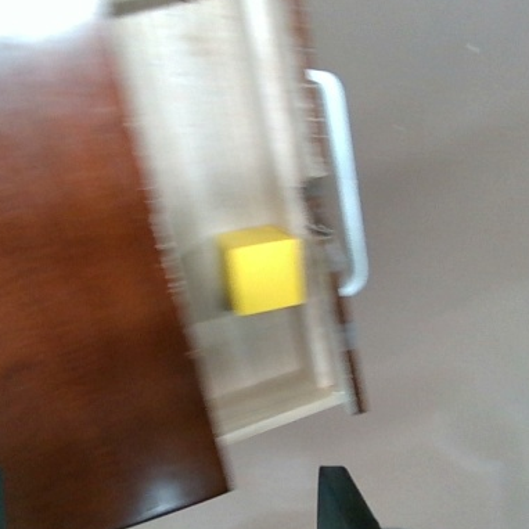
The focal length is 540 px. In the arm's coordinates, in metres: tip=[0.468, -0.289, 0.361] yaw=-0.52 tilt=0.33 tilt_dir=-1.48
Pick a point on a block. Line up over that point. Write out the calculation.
Block: at (262, 256)
Spot straight below the gripper: (122, 298)
Gap right in the image ≈ 0.100 m
Gap up in the image ≈ 0.003 m
Image right, in the arm's axes = (cos(yaw), sin(yaw)) = (cos(-0.52), sin(-0.52)) = (0.868, -0.497)
Image up, in the arm's axes = (-sin(yaw), cos(yaw)) = (0.497, 0.868)
Move = gap right × image right + gap up × image up = 0.100 × (0.868, -0.497) + 0.003 × (0.497, 0.868) = (0.088, -0.047) m
Goal = tip + move = (0.468, -0.289) + (0.088, -0.047) = (0.556, -0.336) m
Distance to move = √(0.088² + (-0.047)²) = 0.100 m
Lined up before the move (within 0.02 m)? 0.100 ≥ 0.02, so no
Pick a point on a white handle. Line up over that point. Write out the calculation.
White handle: at (335, 111)
Spot straight below the gripper: (122, 298)
Gap right in the image ≈ 0.227 m
Gap up in the image ≈ 0.091 m
Image right, in the arm's axes = (cos(yaw), sin(yaw)) = (cos(-0.52), sin(-0.52)) = (0.868, -0.497)
Image up, in the arm's axes = (-sin(yaw), cos(yaw)) = (0.497, 0.868)
Move = gap right × image right + gap up × image up = 0.227 × (0.868, -0.497) + 0.091 × (0.497, 0.868) = (0.242, -0.034) m
Goal = tip + move = (0.468, -0.289) + (0.242, -0.034) = (0.710, -0.323) m
Distance to move = √(0.242² + (-0.034)²) = 0.244 m
Lined up before the move (within 0.02 m)? 0.244 ≥ 0.02, so no
